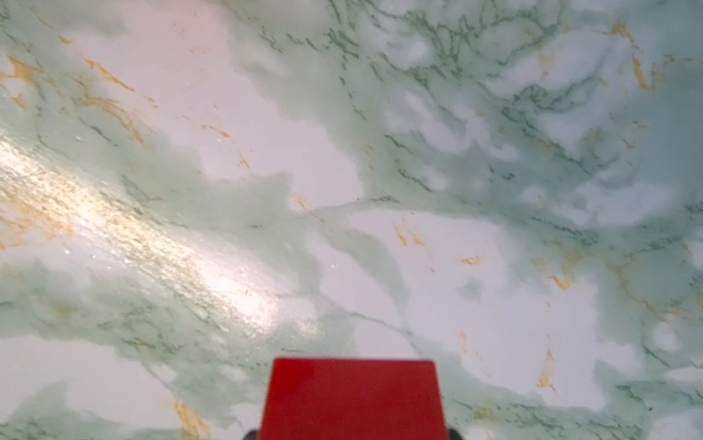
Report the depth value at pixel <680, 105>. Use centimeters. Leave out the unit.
18

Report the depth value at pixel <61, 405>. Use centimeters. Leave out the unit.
20

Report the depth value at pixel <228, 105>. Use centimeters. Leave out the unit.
17

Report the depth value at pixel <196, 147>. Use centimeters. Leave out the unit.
18

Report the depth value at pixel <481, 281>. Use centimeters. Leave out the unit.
20

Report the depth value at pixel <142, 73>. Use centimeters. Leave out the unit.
17

